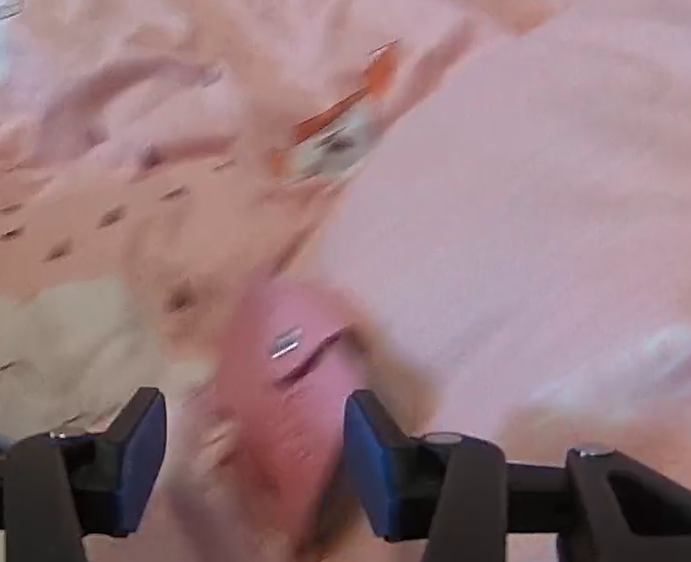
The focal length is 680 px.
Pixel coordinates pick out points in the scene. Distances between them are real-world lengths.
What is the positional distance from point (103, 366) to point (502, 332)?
209mm

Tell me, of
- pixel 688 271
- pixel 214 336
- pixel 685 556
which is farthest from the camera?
pixel 214 336

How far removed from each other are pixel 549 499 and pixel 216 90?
39.4 centimetres

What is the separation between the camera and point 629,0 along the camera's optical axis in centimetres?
26.4

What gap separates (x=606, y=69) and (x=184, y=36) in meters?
0.326

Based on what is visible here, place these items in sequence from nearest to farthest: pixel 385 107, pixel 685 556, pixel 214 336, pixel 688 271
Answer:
pixel 685 556, pixel 688 271, pixel 214 336, pixel 385 107

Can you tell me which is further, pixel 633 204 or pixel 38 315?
pixel 38 315

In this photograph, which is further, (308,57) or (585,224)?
(308,57)

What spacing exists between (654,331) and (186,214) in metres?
0.273

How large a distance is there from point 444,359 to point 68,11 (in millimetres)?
436

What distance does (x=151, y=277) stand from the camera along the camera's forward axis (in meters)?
0.352

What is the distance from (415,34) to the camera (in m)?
0.420

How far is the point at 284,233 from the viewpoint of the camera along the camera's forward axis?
0.359 meters

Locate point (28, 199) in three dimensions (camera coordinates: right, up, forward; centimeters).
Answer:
(-21.9, 5.5, 44.4)

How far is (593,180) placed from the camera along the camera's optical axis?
213mm

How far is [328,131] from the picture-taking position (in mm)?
414

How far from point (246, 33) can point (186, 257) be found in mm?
200

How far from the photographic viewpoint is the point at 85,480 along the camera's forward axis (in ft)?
0.300

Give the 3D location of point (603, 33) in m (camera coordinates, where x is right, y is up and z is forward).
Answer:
(0.107, 0.098, 0.257)

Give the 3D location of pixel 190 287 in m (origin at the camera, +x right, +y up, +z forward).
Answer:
(-0.079, -0.004, 0.348)

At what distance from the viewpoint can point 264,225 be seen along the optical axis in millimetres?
363

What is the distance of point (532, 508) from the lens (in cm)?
9.0

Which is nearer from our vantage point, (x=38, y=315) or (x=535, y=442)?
(x=535, y=442)
